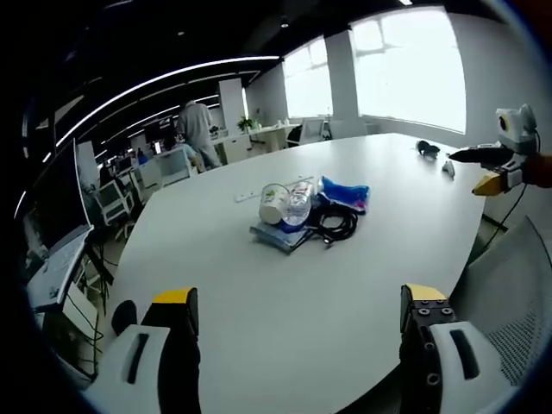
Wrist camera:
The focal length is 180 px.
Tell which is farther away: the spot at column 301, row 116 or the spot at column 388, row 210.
the spot at column 301, row 116
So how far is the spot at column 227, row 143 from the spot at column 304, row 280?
about 123.9 inches
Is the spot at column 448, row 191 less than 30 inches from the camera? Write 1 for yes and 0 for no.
1
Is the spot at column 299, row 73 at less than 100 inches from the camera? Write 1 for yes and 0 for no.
0
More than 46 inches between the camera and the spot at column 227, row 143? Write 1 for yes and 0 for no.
1
